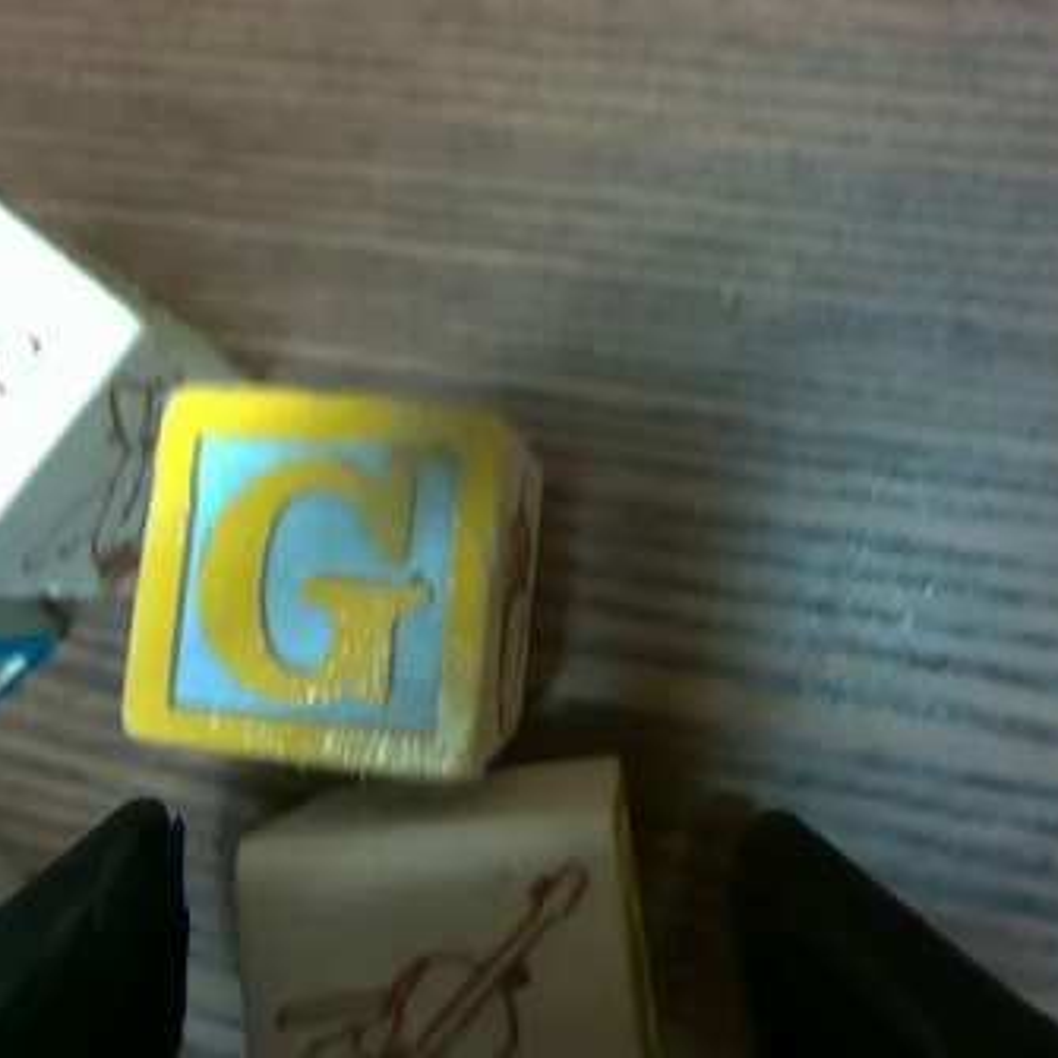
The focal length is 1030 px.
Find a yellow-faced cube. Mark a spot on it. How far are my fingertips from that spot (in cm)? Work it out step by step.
Where the fingertips would meet: pixel (481, 861), depth ≈ 9.5 cm
Yellow-faced cube: pixel (326, 649), depth ≈ 8.2 cm
Forward = object depth - fingertip depth = 8.2 - 9.5 = -1.3 cm
Right of the fingertips ≈ -1.2 cm
Down from the fingertips ≈ -2.2 cm
Total distance = √(forward² + right² + down²) = √((-1.3)² + (-1.2)² + (-2.2)²) = 2.8 cm
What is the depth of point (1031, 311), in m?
0.107
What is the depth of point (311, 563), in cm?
8.3
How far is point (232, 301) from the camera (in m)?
0.121
